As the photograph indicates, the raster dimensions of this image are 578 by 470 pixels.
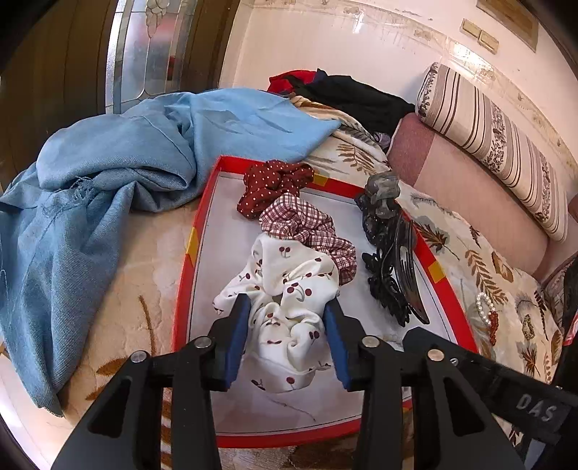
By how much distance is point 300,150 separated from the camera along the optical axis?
1.224 feet

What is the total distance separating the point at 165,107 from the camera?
0.383 meters

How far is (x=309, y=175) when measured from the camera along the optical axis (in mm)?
234

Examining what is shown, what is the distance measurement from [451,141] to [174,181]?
67.6cm

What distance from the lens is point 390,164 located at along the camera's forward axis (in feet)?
1.875

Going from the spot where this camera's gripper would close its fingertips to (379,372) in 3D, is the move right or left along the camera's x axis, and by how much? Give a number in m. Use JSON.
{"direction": "right", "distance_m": 0.031}

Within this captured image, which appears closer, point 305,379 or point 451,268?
point 305,379

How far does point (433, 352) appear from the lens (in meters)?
0.064

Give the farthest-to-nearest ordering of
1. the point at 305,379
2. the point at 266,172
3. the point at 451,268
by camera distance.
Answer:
the point at 451,268
the point at 266,172
the point at 305,379

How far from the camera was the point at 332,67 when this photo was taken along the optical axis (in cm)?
68.7

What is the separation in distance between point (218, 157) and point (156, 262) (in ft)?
0.510

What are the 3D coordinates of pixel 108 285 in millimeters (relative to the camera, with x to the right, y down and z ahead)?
(-135, 33, 124)

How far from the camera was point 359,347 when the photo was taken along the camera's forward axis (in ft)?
0.244

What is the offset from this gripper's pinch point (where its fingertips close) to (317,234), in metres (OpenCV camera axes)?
(0.024, -0.041, 0.047)

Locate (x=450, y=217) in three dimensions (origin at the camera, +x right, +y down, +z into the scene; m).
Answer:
(0.411, -0.063, 0.449)

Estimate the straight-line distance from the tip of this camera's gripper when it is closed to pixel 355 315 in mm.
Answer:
73

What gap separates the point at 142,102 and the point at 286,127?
34.3cm

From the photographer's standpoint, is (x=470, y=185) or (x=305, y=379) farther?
(x=470, y=185)

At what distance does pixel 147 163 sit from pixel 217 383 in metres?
0.182

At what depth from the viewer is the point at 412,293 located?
0.167 metres

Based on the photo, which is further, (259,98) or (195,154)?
(259,98)

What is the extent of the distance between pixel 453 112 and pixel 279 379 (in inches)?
26.23

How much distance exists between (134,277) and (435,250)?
0.392 metres

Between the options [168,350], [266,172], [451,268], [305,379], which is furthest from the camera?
[451,268]

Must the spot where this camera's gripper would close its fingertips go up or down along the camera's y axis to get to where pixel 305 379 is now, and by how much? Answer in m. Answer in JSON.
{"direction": "down", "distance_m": 0.031}

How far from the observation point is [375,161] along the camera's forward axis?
493 mm

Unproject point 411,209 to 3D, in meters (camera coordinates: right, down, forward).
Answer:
(0.240, -0.063, 0.380)
